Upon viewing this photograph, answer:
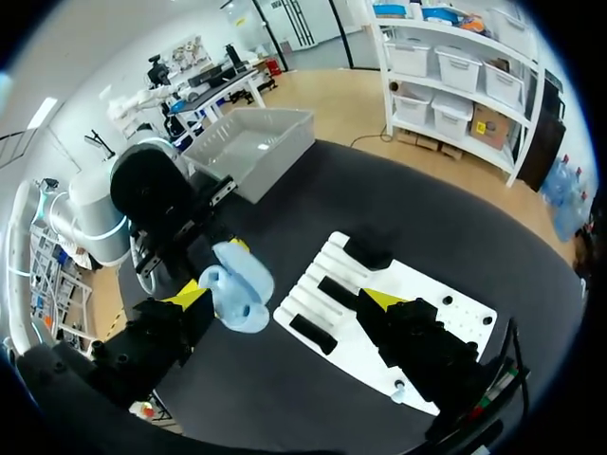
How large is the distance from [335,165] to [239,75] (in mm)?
1676

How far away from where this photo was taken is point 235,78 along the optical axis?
1385 mm

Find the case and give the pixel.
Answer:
[237,283]

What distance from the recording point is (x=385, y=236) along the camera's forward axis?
0.274 meters

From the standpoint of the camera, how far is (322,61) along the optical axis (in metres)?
2.712

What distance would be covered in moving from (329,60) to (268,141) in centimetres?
342.3

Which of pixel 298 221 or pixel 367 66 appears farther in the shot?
pixel 367 66

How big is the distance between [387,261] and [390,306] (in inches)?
6.21

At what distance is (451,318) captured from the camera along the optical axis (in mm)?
172

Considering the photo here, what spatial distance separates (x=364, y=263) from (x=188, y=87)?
2155mm

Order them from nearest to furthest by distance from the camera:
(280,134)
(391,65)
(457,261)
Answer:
(457,261) < (280,134) < (391,65)

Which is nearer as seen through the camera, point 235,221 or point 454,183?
point 235,221

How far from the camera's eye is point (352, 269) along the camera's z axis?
0.260 meters

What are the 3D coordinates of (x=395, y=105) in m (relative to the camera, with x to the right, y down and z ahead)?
(0.835, -0.940, 1.272)

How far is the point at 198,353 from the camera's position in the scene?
261 millimetres

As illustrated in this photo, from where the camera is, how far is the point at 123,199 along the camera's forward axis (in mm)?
126

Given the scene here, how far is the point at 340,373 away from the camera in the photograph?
192 mm

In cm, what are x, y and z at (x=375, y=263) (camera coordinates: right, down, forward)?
(10.2, 5.1, 22.8)
